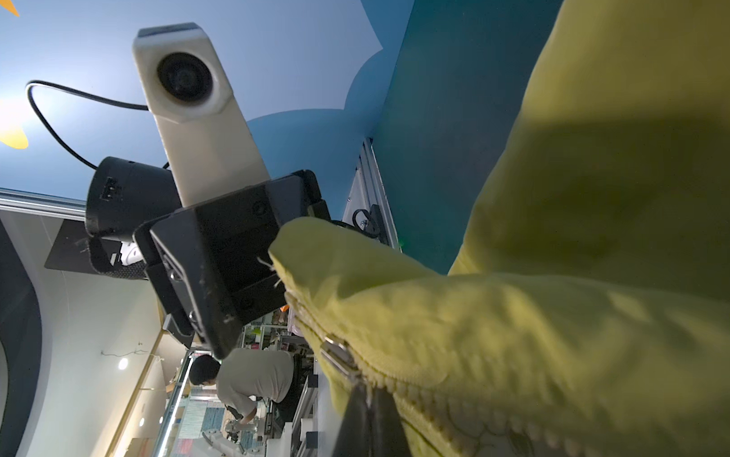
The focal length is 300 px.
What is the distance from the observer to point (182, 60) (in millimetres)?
132

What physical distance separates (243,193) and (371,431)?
112mm

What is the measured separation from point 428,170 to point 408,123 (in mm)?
111

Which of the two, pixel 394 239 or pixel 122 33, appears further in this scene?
pixel 122 33

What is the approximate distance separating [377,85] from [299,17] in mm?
169

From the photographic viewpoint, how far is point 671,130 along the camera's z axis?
10.6cm

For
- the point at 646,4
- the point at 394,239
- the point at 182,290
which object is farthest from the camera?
the point at 394,239

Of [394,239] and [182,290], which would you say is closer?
[182,290]

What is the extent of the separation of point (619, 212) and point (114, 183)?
0.280m

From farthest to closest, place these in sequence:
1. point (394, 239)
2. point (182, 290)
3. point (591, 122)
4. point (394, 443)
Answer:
1. point (394, 239)
2. point (182, 290)
3. point (591, 122)
4. point (394, 443)

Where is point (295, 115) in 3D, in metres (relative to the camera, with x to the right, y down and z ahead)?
(-0.139, -0.211, 0.599)

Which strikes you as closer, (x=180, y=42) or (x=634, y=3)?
(x=634, y=3)

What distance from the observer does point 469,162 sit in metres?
0.264

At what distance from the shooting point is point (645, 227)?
120 millimetres

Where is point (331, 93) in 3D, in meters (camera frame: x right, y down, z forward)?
(-0.065, -0.242, 0.578)

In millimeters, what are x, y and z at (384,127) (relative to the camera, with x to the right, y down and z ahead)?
(34, -168, 532)

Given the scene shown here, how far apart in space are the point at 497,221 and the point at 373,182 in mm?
366

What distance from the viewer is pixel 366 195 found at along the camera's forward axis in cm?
56.2

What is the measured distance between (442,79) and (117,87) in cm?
55.8

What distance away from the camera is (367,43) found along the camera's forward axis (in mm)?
524

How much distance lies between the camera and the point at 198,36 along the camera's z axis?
0.131 metres

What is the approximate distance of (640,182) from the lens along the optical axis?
11.9cm

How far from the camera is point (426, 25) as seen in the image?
41.1cm
